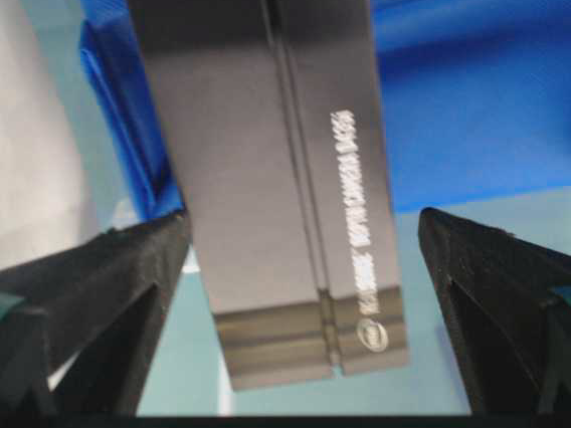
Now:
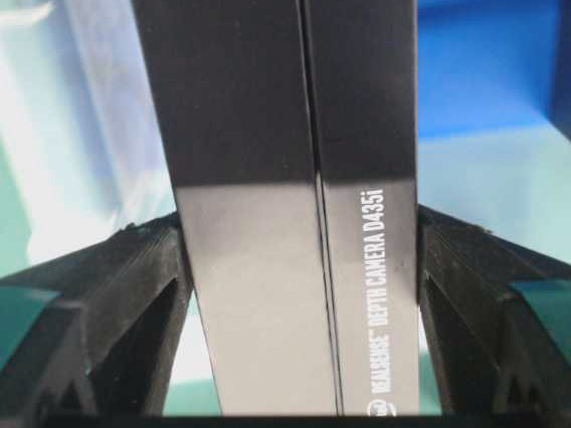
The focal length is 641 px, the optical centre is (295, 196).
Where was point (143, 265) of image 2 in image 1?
on the gripper
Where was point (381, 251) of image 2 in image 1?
moved
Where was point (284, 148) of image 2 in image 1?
out of view
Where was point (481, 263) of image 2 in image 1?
on the gripper
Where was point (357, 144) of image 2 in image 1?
out of view
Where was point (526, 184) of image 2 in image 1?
out of view
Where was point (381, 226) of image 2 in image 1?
moved
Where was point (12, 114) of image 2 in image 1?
out of view
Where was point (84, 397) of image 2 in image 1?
on the gripper
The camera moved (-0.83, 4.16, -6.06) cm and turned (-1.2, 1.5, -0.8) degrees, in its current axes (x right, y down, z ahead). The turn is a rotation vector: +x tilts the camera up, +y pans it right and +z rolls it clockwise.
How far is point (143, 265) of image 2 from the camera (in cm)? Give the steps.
Match in image 1: it moves with the camera, so can't triangulate
Depth ≈ 12.3 cm
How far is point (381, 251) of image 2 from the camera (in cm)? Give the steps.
Match in image 1: it moved, so can't triangulate
Depth ≈ 14.3 cm
